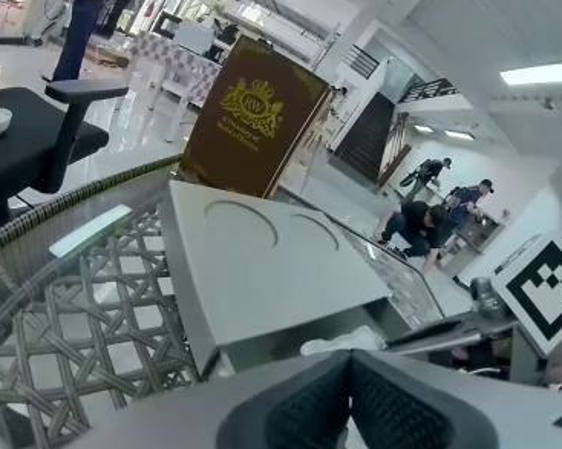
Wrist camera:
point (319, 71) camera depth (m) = 3.00
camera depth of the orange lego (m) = not visible
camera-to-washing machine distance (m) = no washing machine visible
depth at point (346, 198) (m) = 3.58
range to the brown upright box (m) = 0.33
